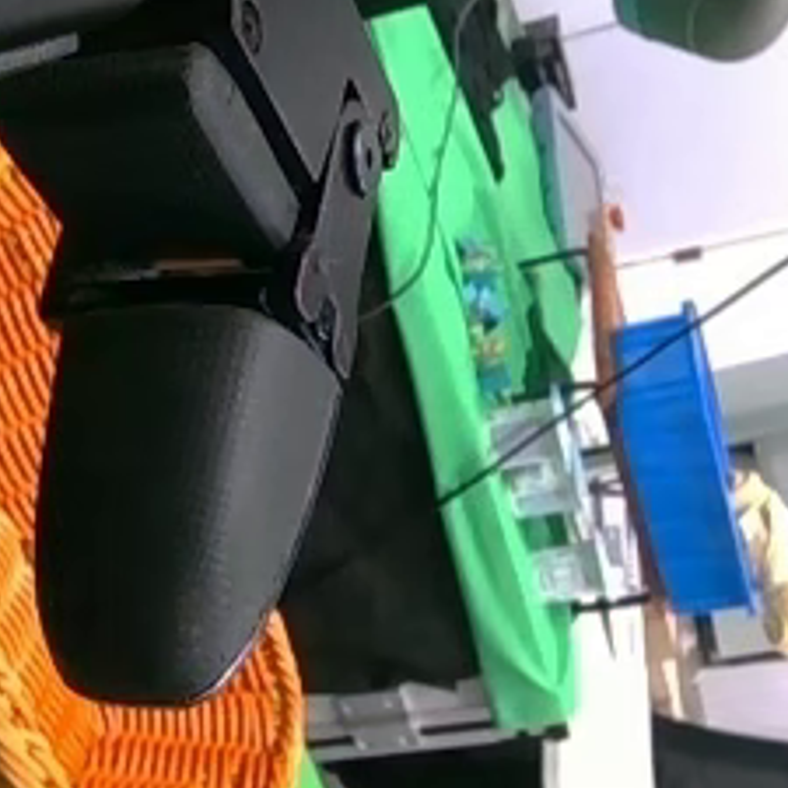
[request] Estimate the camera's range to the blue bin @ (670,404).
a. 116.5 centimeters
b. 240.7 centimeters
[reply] a.
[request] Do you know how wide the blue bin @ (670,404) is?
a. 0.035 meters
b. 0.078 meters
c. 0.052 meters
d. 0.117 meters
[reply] b.
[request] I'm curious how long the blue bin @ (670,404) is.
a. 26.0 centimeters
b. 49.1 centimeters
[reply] a.
